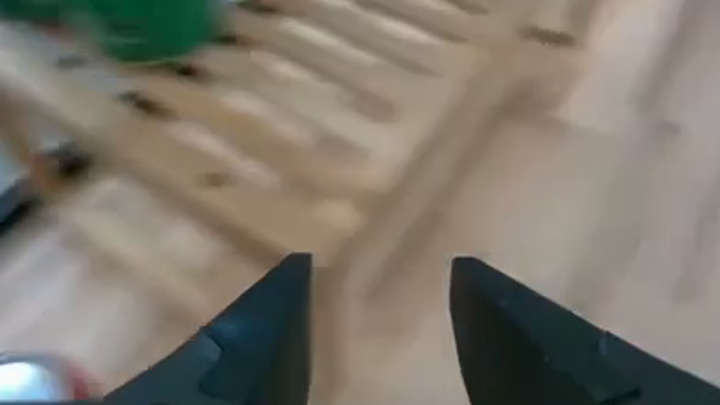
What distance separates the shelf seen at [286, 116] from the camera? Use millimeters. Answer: approx. 244 millimeters
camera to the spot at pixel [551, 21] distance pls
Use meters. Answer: approx. 0.53 meters
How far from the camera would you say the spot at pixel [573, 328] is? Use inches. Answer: approx. 3 inches
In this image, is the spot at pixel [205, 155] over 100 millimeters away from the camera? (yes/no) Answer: yes
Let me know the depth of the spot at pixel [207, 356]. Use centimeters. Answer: approx. 7 centimeters
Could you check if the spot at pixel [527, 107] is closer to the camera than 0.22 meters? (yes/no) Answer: no
